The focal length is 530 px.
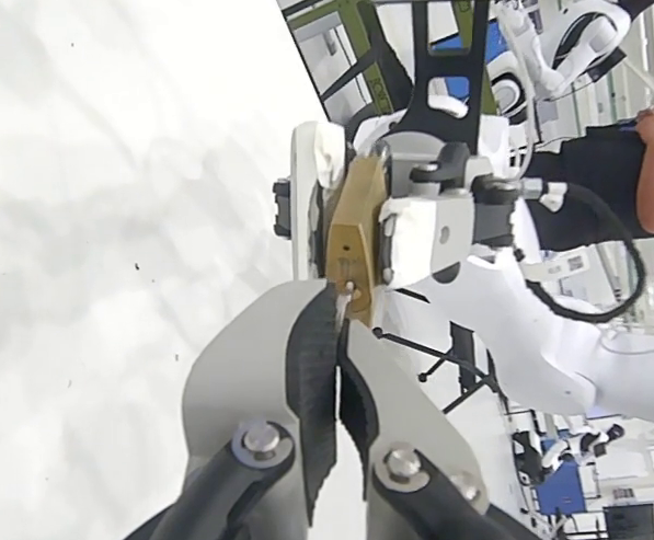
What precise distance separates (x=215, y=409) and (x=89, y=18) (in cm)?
29.7

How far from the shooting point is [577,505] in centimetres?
458.5

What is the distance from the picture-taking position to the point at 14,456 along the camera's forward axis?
202 millimetres

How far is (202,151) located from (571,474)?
5412 mm

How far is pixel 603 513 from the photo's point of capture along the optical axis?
4.33 m

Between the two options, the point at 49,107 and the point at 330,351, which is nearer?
the point at 330,351

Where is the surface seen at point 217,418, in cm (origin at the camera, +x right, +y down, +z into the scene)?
(-2.0, 2.7, 9.5)

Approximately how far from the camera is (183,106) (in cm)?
38.0

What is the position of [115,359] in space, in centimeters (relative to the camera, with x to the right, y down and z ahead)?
(-10.6, 4.5, 26.2)

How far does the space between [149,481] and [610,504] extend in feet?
17.26

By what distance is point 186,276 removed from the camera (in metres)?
0.33

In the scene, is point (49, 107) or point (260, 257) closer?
point (49, 107)

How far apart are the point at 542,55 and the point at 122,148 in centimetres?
250.2

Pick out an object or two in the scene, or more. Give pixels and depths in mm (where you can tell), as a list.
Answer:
- thin key (343, 306)
- padlock (348, 238): 133 mm

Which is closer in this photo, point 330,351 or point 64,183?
point 330,351

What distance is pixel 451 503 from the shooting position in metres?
0.08

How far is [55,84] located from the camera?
276 millimetres

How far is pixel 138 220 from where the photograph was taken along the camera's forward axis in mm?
307
